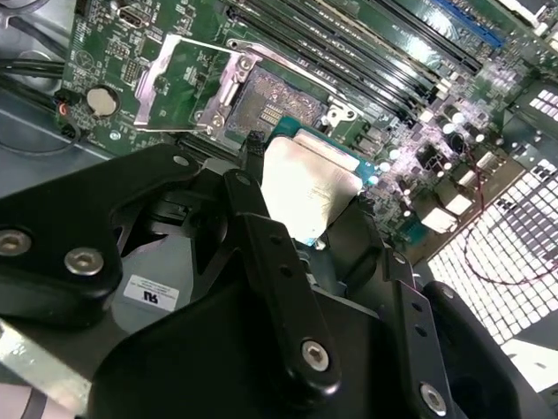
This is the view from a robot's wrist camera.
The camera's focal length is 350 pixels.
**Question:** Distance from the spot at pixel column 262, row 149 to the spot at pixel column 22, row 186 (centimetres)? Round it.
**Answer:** 17 centimetres

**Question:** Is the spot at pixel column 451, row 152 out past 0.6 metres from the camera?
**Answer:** no

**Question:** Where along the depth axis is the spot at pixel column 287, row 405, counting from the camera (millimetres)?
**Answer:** 59 millimetres

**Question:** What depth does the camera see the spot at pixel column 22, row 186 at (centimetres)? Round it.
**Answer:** 21 centimetres

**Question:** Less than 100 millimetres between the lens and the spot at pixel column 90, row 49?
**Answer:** no

